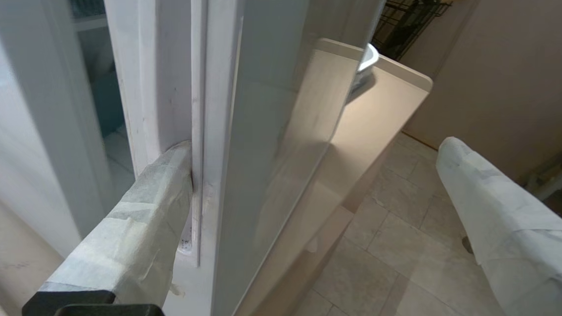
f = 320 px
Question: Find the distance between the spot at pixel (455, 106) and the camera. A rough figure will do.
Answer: 187 cm

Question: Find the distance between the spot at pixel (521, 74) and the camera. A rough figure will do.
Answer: 162 cm

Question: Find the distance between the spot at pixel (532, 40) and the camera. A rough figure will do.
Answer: 154 cm

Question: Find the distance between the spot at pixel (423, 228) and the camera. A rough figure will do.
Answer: 168 cm

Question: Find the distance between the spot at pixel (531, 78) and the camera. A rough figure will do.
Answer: 161 cm

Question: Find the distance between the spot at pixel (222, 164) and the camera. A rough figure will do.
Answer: 13 cm

